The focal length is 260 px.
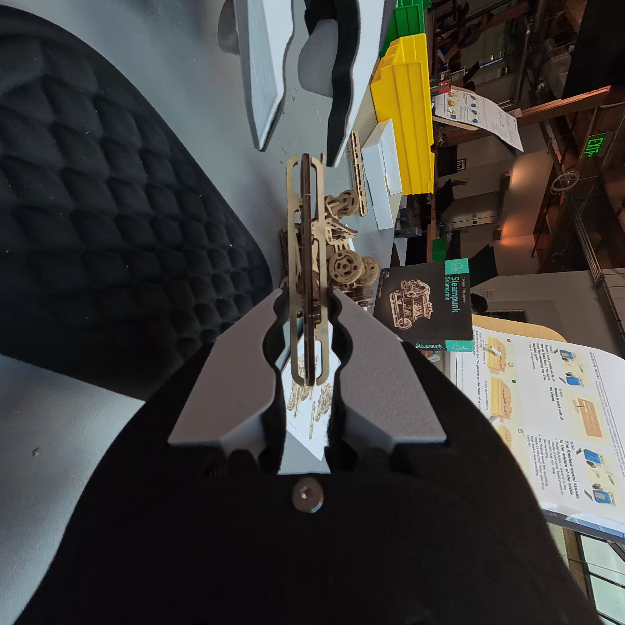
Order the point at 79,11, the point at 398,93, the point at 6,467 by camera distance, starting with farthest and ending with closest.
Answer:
1. the point at 398,93
2. the point at 79,11
3. the point at 6,467

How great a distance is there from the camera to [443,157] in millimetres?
4372

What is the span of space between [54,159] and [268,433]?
126mm

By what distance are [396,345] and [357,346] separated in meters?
0.01

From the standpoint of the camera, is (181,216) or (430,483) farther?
(181,216)

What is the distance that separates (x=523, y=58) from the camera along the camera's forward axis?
16.209 ft

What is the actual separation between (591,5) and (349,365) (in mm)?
5879

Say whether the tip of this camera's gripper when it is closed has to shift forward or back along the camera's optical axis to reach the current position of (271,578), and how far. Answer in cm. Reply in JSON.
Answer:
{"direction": "back", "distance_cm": 11.3}

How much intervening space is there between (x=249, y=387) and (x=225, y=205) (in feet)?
0.44

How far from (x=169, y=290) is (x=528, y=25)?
26.045 feet

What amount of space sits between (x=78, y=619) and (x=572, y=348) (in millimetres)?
705

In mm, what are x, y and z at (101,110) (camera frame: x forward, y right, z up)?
(111, -89, 85)

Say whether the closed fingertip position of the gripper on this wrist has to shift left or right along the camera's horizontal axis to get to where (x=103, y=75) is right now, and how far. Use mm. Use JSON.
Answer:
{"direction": "left", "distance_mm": 86}

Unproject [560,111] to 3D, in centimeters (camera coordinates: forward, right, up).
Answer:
(400.6, 378.2, 306.6)

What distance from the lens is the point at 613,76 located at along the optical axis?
3.63 meters

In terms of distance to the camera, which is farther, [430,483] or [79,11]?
[79,11]

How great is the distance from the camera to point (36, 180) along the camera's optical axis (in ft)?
0.31

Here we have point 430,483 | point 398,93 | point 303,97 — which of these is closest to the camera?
point 430,483

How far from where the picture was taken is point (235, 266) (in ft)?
0.58

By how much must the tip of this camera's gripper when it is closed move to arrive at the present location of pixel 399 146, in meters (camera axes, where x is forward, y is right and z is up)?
(0.470, 0.209, 0.380)

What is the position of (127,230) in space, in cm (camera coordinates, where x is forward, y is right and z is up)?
(12.0, -8.4, 3.8)

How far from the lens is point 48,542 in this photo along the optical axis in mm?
106

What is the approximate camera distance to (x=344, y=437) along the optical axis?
0.07m

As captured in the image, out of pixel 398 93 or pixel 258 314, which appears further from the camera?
pixel 398 93

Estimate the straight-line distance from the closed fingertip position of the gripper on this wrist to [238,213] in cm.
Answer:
10.0

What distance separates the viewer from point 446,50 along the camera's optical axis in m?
4.25

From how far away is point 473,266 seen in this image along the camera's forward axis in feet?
7.05
